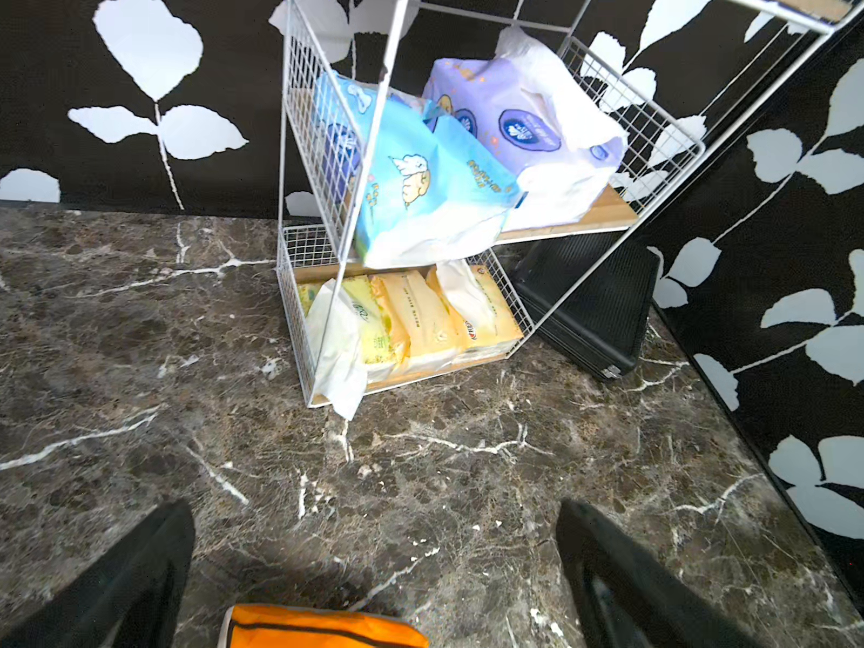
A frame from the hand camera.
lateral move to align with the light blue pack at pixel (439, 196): Right: 3.4 cm
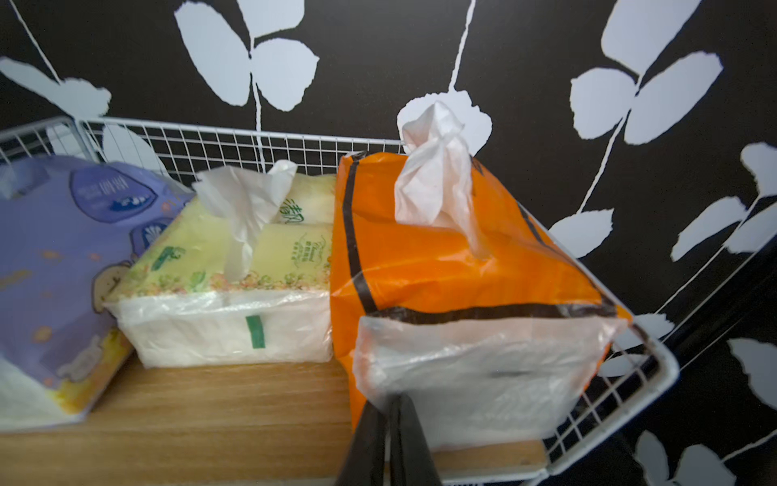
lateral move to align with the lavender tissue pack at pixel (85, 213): Left: 15.0 cm
